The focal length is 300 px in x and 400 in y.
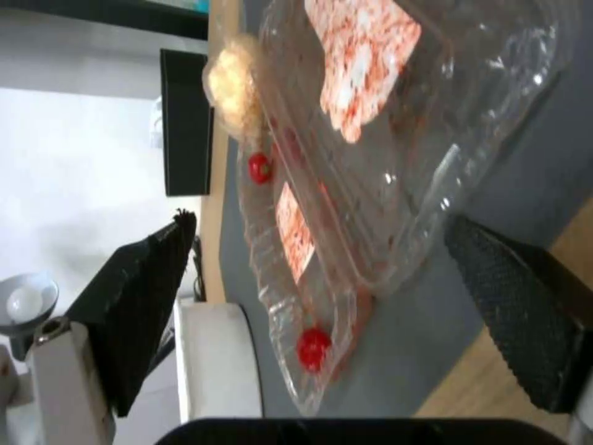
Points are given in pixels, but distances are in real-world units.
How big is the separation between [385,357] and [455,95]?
111 millimetres

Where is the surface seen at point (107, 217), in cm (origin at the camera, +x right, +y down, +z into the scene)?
(-48.4, -1.3, 76.2)

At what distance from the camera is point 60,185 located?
67.9 centimetres

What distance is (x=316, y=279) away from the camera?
0.707 feet

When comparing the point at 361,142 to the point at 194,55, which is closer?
the point at 361,142

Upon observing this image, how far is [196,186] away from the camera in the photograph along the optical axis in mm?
666

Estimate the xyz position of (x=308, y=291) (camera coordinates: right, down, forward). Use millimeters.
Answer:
(9, 38, 226)

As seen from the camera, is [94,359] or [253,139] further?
[253,139]

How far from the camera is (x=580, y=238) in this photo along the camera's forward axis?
0.092 m

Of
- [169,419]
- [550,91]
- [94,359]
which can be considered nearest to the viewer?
[94,359]

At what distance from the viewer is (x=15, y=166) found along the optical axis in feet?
2.056

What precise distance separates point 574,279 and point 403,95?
9.2 cm

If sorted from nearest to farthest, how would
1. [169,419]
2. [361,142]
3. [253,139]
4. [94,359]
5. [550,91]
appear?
[94,359], [550,91], [361,142], [253,139], [169,419]

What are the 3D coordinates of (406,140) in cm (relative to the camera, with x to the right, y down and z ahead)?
(5.4, -3.1, 14.8)

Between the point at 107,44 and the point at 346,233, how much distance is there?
33.73 inches

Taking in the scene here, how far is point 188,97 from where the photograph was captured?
1.837 feet

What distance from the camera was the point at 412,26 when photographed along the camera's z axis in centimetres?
13.8

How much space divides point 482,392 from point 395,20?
0.131 metres

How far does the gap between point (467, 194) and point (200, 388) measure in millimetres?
305

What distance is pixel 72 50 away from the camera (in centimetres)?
70.8

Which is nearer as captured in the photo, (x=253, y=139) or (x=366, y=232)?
(x=366, y=232)

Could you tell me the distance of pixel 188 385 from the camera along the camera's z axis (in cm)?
32.1

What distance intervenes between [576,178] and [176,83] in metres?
0.581
